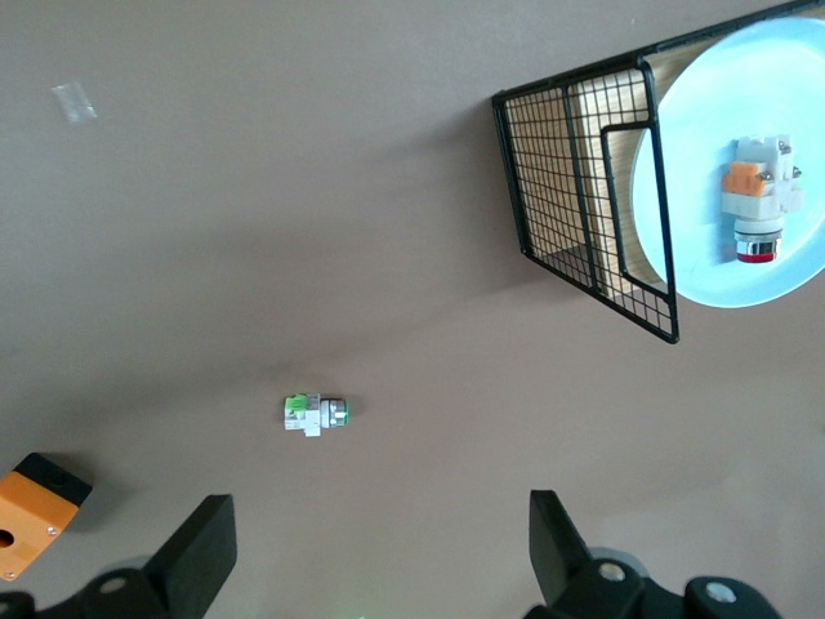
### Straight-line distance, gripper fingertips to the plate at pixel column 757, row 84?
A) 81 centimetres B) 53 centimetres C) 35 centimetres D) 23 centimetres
C)

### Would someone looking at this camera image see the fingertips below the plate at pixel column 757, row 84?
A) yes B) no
A)

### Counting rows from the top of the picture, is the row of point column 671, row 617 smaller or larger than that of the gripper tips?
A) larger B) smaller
A)

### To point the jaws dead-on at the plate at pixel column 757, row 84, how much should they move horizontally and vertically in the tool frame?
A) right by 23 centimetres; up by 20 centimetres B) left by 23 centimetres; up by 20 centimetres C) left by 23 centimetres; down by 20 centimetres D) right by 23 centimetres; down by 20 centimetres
A)

